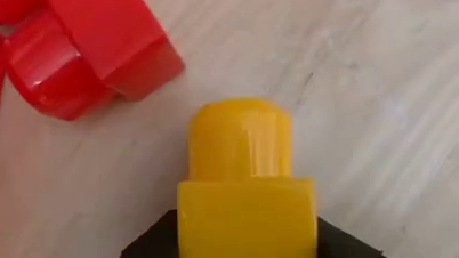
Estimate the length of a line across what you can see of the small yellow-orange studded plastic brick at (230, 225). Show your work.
Real size ≈ 3.1 cm
Edge pixels: (177, 227), (316, 224)
Size in the image = sqrt((316 - 177)^2 + (227 - 224)^2) = 139 px
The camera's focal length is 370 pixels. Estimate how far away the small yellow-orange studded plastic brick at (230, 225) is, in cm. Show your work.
Distance = focal length * real size / size in the image = 370 * 3.1 / 139 = 8.3 cm
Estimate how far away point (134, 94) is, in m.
0.099
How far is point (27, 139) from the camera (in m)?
0.106
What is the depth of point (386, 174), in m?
0.109
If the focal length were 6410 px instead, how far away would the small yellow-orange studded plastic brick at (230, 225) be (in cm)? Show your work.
Distance = focal length * real size / size in the image = 6410 * 3.1 / 139 = 143.0 cm
